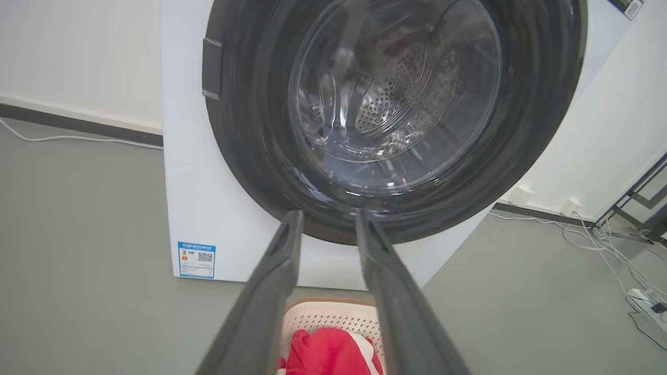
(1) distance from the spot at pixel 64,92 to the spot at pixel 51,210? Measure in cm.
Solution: Approx. 54.5 cm.
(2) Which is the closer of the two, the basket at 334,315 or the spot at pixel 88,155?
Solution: The basket at 334,315.
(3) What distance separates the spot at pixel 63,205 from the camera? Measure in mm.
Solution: Approx. 599 mm.
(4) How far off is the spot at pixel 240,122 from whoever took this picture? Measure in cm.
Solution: Approx. 30.2 cm.
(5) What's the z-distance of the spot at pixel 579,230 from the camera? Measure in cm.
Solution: Approx. 120.2 cm.
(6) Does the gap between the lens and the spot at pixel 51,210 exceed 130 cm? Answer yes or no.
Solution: No.
